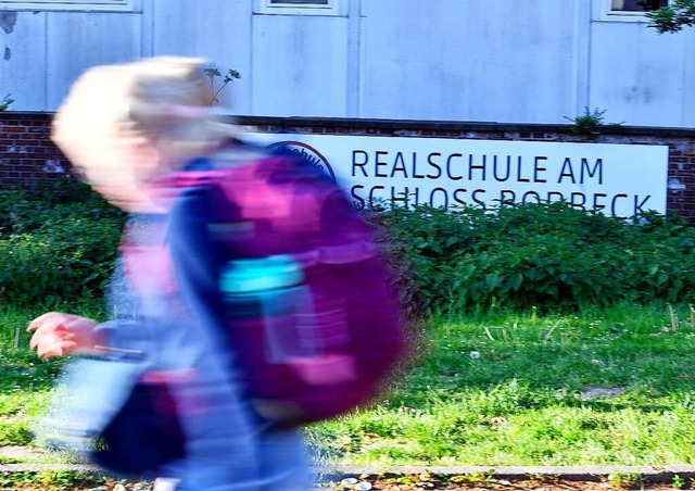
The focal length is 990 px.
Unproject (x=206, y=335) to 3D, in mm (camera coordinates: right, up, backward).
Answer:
(-293, -187, -2064)

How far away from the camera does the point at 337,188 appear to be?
83.4 inches

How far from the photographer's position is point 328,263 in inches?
80.7

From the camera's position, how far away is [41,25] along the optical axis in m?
12.0

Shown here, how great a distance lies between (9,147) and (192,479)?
972 centimetres

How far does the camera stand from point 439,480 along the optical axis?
16.3ft

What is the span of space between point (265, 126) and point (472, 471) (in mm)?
6580

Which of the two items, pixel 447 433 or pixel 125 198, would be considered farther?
pixel 447 433

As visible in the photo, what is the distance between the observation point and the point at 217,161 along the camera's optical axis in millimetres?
2156

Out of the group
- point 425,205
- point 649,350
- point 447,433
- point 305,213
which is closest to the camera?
point 305,213

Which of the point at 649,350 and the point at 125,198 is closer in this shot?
the point at 125,198

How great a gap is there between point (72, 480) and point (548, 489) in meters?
2.37

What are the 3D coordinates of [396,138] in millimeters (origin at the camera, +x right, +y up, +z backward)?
(522, 1131, -10461)

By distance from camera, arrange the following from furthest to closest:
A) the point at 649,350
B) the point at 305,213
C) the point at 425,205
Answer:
the point at 425,205
the point at 649,350
the point at 305,213

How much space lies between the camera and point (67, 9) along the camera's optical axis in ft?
39.2

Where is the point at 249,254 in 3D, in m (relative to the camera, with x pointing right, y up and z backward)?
(-0.20, -0.02, -2.05)

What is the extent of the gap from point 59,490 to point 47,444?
105 inches

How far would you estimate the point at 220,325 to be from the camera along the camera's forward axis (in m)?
2.06

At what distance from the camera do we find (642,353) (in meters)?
6.85

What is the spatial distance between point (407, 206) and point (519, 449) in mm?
5109

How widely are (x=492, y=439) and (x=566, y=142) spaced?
5846 mm

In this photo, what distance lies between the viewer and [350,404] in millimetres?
2102

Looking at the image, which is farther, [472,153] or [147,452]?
[472,153]
